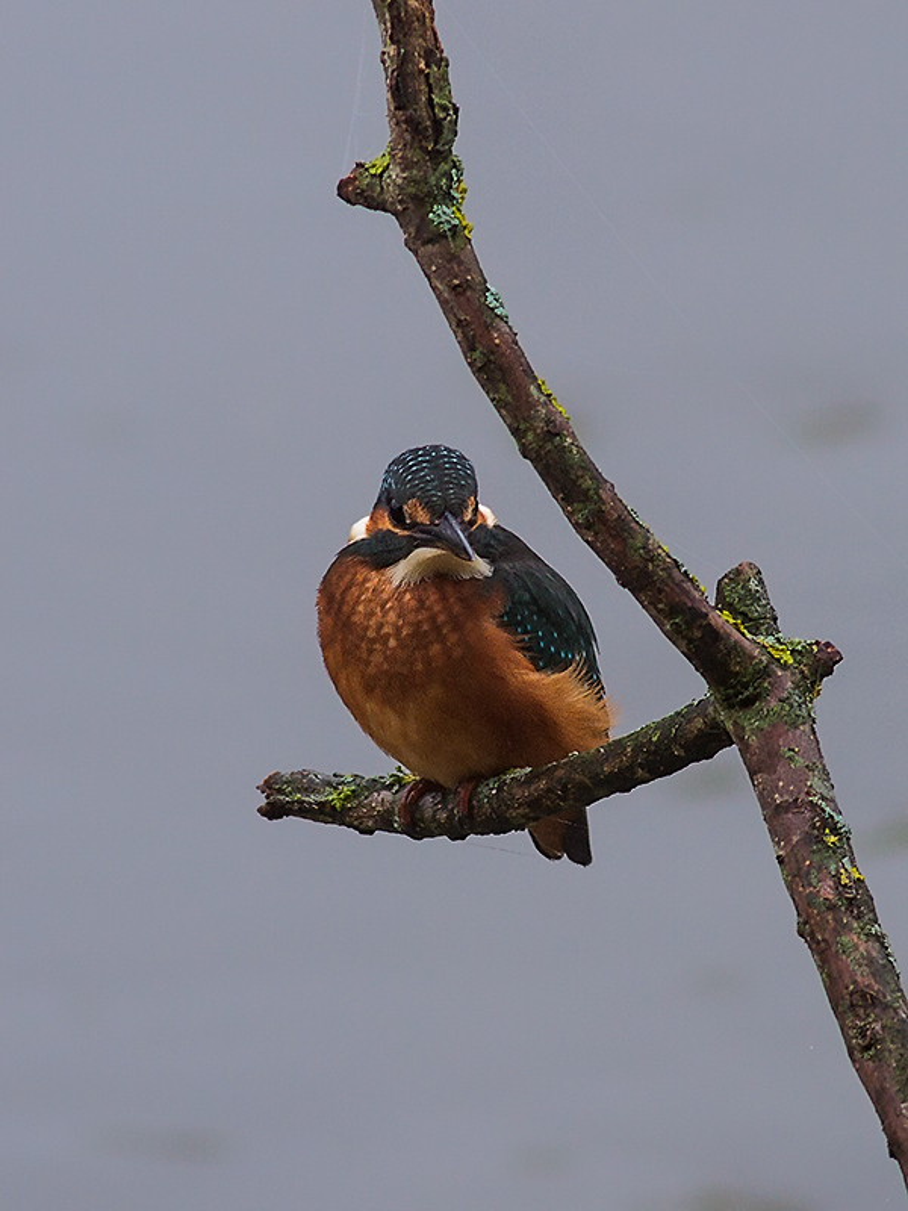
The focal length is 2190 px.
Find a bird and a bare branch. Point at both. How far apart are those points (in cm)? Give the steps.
Bird: pixel (459, 639), depth ≈ 60.2 cm
Bare branch: pixel (504, 789), depth ≈ 57.9 cm
Offset in the image plane ≈ 4.1 cm
Depth offset = 60.2 - 57.9 = 2.3 cm
Distance = √(offset in the image plane² + depth offset²) = √(4.1² + 2.3²) = 4.7 cm
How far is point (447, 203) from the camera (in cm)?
44.6
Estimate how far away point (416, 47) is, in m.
0.43
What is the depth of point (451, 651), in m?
0.60
